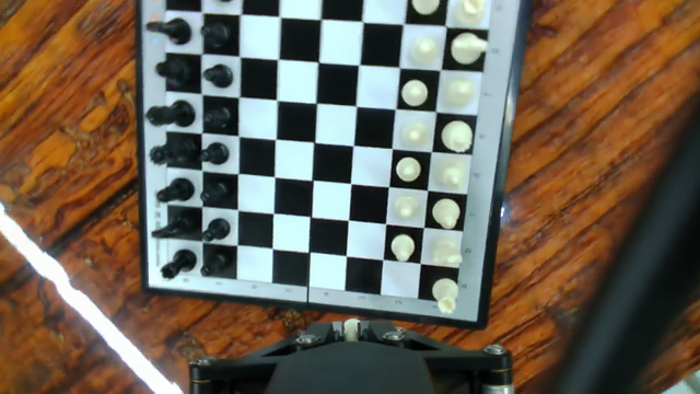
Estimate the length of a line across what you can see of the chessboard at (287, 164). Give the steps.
Physical size ≈ 22.0 cm
Endpoints: (140, 164), (506, 164)
Size in pixels = 506 - 140 = 366 px
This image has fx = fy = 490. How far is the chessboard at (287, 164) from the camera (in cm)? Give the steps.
Distance = focal length × physical size / size in pixels = 490 × 22.0 / 366 = 29.5 cm
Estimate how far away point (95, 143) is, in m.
0.323
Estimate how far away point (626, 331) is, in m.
0.306
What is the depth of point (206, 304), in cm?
33.8
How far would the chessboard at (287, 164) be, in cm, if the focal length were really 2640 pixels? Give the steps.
Distance = focal length × physical size / size in pixels = 2640 × 22.0 / 366 = 158.7 cm
